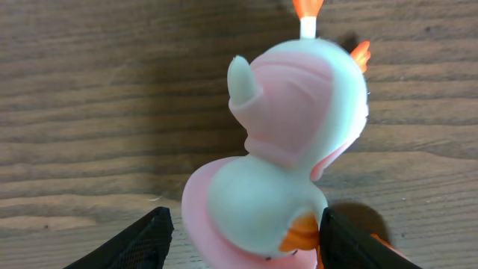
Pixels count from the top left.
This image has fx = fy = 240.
Q: how far are the fingertips from the pink-and-white toy located at 255,202? [millimetres] about 14 mm
